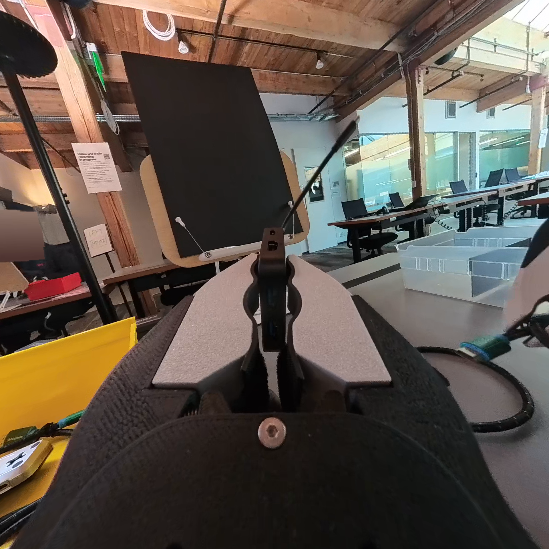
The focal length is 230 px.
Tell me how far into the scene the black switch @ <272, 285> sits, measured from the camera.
0.111 m
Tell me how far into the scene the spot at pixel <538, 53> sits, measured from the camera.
4.729 m
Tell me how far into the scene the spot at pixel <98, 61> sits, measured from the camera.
2.551 m
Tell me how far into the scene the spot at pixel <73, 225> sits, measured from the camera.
1.217 m
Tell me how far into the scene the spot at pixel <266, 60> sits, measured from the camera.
3.779 m
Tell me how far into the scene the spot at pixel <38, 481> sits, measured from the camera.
0.217 m
